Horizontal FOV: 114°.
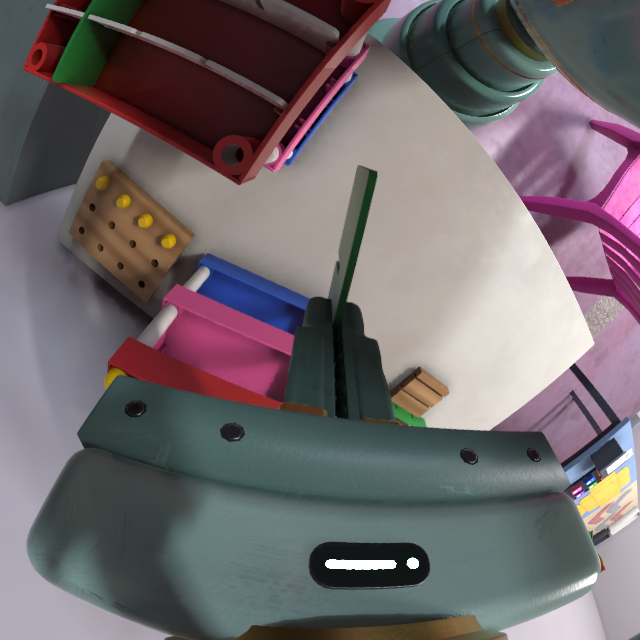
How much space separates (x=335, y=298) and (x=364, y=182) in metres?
0.050

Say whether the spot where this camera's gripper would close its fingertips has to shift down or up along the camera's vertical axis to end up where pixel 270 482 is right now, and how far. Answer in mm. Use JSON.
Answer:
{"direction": "down", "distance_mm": 29}

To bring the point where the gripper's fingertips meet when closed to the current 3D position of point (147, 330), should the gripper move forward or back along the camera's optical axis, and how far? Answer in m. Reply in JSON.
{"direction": "forward", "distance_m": 0.136}

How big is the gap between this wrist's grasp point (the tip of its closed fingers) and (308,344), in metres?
0.044

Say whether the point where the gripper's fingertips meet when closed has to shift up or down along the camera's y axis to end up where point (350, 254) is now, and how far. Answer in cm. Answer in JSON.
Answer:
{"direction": "up", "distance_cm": 2.2}

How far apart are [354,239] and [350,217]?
0.026m

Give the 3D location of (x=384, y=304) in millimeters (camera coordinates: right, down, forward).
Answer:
(104, -25, 512)

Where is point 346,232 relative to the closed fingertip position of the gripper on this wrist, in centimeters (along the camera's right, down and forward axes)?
(0.6, -3.7, -1.6)

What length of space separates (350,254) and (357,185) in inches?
1.37

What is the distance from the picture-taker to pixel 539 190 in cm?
106.9

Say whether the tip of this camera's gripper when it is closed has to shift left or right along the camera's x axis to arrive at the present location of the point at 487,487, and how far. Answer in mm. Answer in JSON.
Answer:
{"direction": "right", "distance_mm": 29}

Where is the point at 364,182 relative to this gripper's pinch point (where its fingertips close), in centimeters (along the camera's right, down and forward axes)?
(1.0, -4.8, -4.7)

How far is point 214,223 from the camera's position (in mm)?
449

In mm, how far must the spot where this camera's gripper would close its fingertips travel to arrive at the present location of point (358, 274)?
346

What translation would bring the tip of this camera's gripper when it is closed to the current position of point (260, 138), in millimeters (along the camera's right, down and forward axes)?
(-43, -115, 28)

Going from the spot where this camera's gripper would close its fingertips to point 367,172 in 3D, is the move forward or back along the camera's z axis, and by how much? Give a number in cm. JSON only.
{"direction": "back", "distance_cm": 5.0}

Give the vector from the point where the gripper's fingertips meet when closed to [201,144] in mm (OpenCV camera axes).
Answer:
(-83, -115, 27)

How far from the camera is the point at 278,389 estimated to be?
44.3 centimetres

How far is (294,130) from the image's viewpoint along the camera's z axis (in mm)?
279

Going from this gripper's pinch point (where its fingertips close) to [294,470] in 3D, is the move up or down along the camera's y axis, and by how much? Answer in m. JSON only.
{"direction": "down", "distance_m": 0.028}
